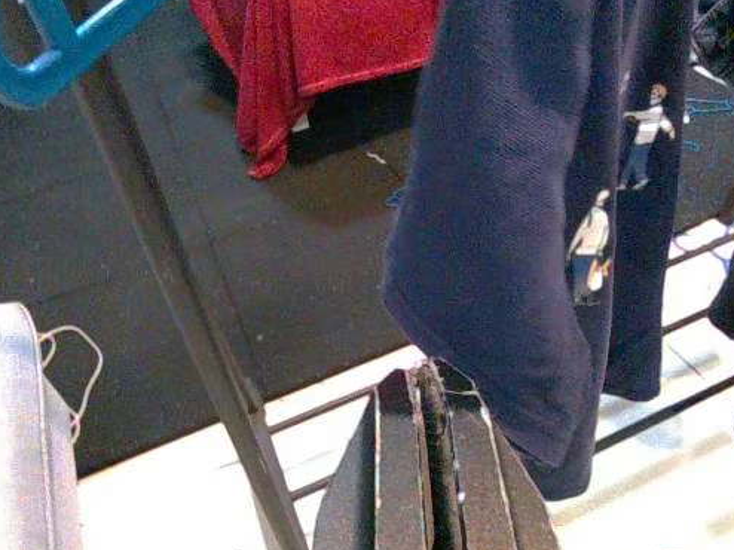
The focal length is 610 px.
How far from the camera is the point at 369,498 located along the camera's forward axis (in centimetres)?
7.2

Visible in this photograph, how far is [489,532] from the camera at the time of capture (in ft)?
0.222

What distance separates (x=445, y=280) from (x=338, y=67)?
1.194m

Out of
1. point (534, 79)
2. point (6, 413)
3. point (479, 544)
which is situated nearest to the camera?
point (479, 544)

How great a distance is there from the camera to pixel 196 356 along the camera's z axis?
1.263ft

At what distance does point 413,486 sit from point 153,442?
99.8 cm

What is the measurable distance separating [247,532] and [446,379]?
85.8cm

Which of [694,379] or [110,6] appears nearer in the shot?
[110,6]

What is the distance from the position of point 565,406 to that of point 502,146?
0.120 m

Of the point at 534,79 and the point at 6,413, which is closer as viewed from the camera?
the point at 534,79

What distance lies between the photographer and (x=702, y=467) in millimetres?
846

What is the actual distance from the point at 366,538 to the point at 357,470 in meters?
0.011

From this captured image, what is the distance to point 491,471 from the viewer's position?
0.248 ft

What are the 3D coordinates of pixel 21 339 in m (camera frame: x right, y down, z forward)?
(-0.413, 0.077, 0.720)

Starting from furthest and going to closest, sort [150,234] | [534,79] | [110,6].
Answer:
[150,234] > [534,79] > [110,6]

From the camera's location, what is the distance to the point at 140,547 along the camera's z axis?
0.851 m

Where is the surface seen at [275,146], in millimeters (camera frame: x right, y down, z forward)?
(-221, -313, 1487)

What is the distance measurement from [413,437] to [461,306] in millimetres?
173

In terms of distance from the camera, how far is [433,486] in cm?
7.5

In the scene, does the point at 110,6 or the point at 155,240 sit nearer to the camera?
the point at 110,6

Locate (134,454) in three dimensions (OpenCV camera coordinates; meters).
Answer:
(-0.375, 0.290, 0.962)

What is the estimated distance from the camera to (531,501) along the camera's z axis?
7.5 centimetres

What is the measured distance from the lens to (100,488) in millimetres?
929
